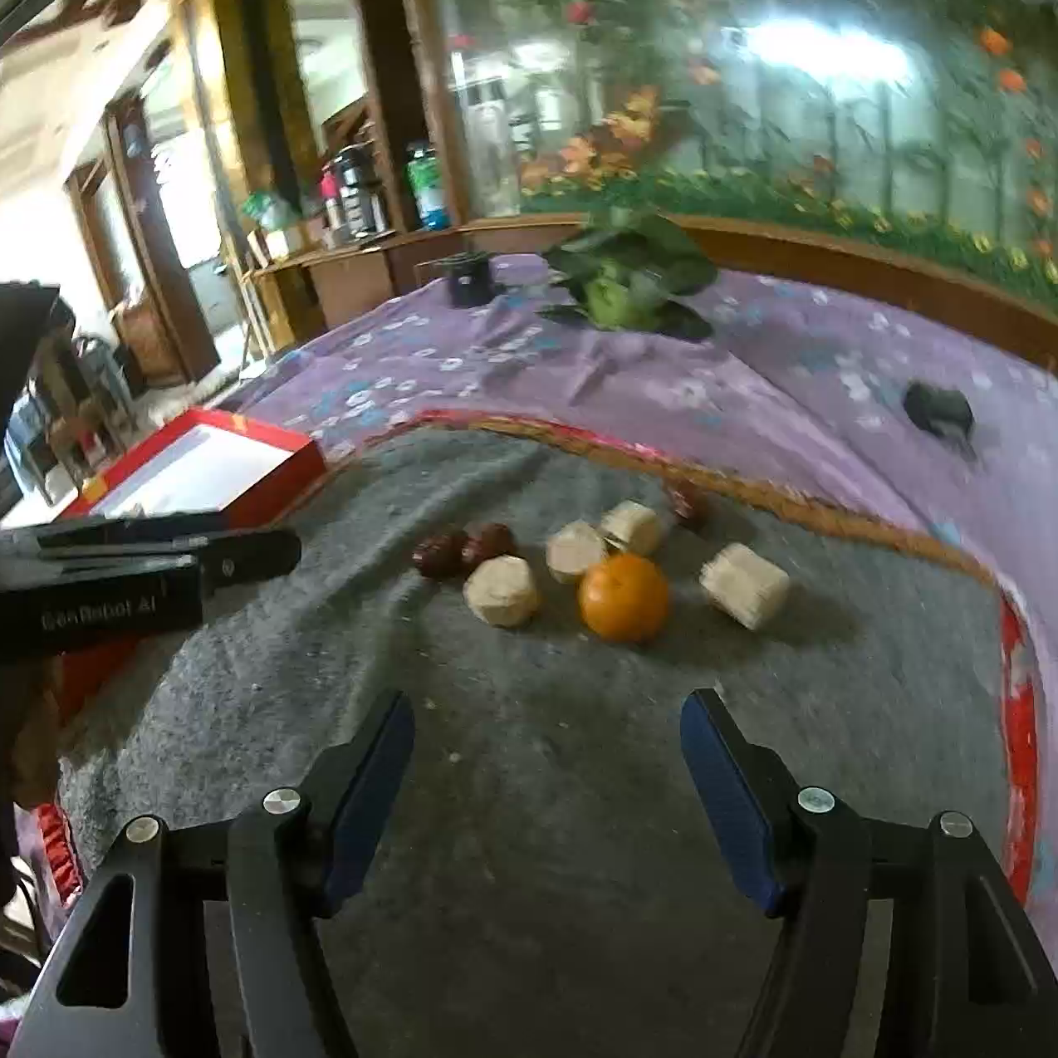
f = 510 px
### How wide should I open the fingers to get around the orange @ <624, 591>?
3.4 centimeters

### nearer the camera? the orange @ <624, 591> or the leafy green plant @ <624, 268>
the orange

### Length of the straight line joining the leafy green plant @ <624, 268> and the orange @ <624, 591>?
32.5 centimeters

